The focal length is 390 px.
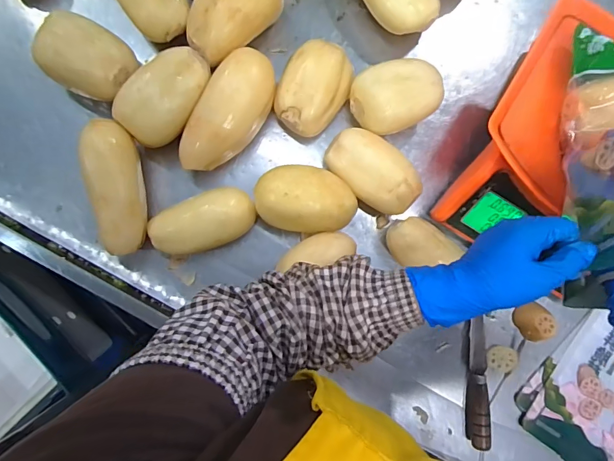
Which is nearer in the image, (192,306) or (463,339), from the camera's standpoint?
(192,306)

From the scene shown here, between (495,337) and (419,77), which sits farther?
(495,337)

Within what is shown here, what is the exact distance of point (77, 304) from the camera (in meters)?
1.07

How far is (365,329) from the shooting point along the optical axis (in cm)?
34.0

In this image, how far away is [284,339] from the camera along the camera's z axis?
342mm

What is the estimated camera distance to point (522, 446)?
540mm

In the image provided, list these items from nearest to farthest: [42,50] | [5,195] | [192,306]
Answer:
1. [192,306]
2. [42,50]
3. [5,195]

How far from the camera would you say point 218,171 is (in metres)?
0.54

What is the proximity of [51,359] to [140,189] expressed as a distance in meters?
0.60

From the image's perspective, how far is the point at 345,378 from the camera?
53.2 cm

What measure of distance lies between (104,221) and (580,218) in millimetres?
497

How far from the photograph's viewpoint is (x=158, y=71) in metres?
0.47

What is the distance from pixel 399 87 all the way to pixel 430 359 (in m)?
0.36

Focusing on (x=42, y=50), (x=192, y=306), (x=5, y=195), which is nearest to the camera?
(x=192, y=306)

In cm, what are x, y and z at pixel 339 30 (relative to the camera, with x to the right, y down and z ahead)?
(4.5, -28.0, 54.7)

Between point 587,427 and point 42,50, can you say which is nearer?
point 42,50

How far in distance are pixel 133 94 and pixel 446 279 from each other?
395mm

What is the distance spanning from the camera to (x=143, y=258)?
1.773ft

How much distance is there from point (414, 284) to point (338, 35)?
38.3 centimetres

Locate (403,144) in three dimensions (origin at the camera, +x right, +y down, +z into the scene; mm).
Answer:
(135, -120, 544)

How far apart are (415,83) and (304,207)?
0.668 ft

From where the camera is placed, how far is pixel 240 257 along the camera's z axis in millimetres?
533

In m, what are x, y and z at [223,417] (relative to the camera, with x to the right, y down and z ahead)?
(-0.050, 0.112, 0.234)
